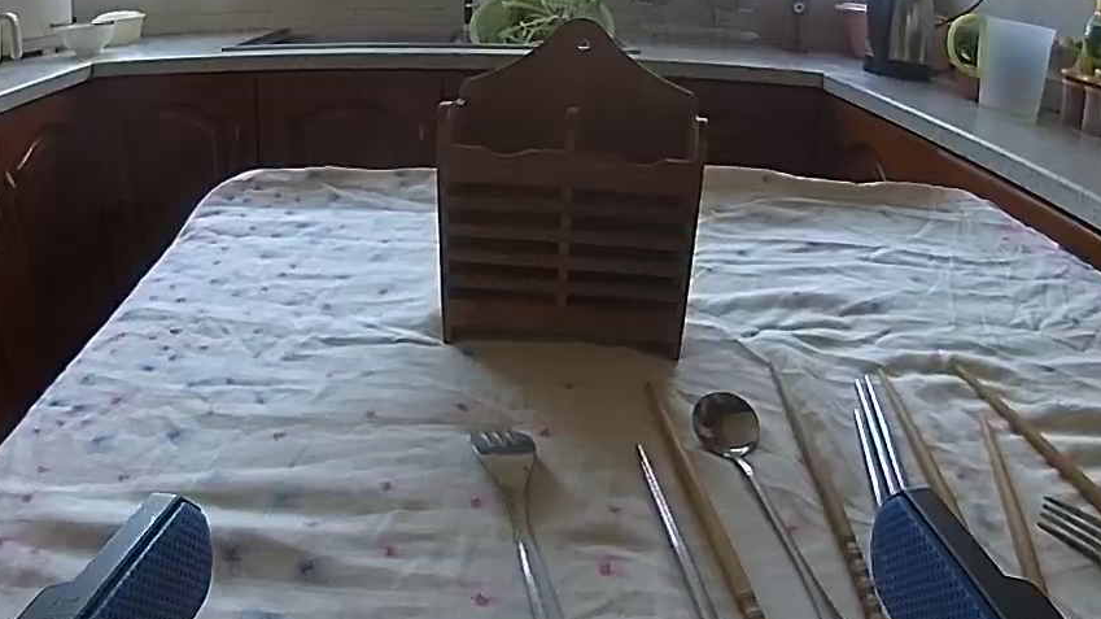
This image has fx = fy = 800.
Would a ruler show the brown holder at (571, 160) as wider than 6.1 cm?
Yes.
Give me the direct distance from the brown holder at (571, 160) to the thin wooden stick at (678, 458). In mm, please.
167
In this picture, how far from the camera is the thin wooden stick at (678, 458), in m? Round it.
0.36
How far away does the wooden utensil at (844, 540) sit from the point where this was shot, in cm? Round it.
30
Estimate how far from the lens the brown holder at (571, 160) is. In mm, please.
427
